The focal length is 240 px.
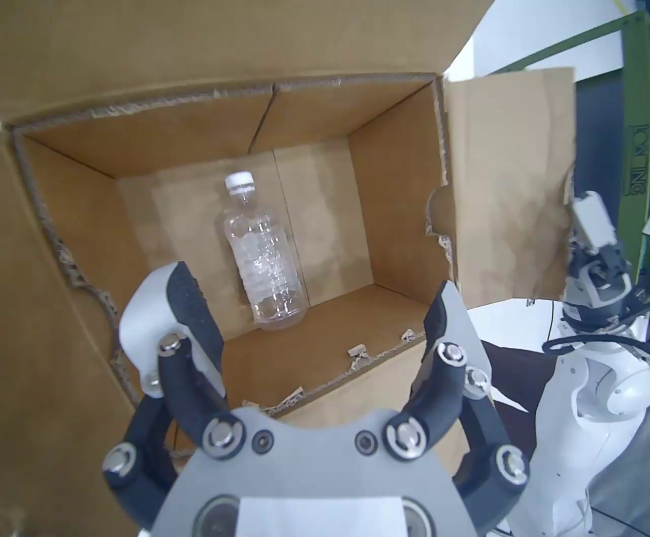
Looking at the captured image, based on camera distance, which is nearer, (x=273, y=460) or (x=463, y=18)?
(x=273, y=460)

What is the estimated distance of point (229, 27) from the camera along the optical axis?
0.365 ft

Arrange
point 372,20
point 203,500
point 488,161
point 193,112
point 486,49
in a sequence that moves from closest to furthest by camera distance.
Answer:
point 203,500 < point 372,20 < point 193,112 < point 488,161 < point 486,49

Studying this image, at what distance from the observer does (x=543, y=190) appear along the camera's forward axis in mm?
222

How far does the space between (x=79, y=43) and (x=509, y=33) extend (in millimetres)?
2269

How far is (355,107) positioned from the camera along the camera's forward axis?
230mm

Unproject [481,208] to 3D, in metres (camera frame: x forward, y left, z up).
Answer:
(0.237, -0.165, 0.063)

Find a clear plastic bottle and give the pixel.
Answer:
(263,265)

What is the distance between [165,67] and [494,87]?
0.257 metres

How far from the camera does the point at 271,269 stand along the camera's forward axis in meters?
0.296

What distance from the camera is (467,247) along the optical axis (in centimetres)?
25.0

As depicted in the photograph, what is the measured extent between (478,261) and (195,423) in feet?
0.932

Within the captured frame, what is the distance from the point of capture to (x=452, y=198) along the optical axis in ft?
0.771

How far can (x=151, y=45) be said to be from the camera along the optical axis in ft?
0.352

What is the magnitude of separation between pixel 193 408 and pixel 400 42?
0.739 ft

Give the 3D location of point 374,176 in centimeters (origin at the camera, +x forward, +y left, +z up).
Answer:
(31.7, -7.7, 12.5)

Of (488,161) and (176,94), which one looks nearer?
(176,94)

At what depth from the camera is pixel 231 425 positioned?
0.063 m
